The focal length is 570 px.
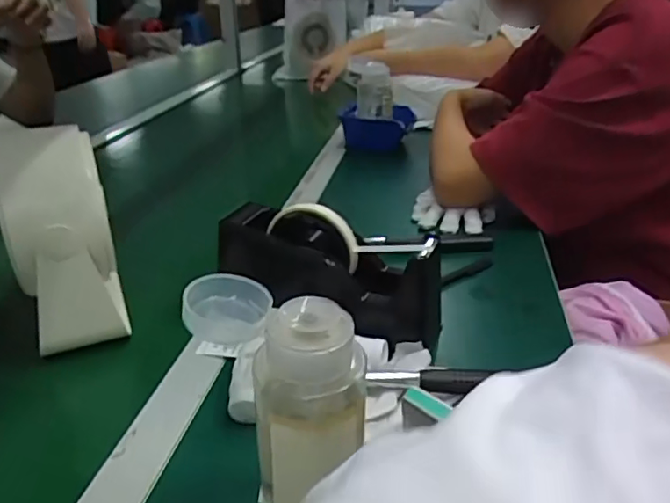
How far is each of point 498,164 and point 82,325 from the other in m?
0.46

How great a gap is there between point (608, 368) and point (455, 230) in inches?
22.65

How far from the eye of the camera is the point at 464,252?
2.103ft

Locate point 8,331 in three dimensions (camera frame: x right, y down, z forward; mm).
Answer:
(-269, 65, 485)

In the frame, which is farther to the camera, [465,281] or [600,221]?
[600,221]

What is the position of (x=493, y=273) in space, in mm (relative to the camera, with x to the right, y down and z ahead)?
(168, 24, 603)

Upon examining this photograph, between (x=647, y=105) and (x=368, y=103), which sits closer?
(x=647, y=105)

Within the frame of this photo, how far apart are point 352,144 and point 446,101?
167 millimetres

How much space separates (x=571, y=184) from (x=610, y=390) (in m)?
0.60

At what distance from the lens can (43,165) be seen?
453 mm

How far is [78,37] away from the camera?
86.26 inches

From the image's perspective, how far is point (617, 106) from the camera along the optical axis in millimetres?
626

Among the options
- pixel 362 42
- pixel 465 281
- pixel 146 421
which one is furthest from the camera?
pixel 362 42

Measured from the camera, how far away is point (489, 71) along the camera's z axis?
1174 mm

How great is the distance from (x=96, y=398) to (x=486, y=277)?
0.39 metres

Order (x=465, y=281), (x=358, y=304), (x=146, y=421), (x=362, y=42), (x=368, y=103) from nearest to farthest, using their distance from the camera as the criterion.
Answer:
1. (x=146, y=421)
2. (x=358, y=304)
3. (x=465, y=281)
4. (x=368, y=103)
5. (x=362, y=42)

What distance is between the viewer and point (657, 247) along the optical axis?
748 mm

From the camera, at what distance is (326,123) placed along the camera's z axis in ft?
4.49

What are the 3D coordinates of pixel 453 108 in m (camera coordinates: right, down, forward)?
(0.187, -0.225, 0.896)

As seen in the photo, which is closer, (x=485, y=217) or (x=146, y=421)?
(x=146, y=421)

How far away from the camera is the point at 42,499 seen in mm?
501

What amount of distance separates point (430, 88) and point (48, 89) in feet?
2.12

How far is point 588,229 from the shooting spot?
71.9cm
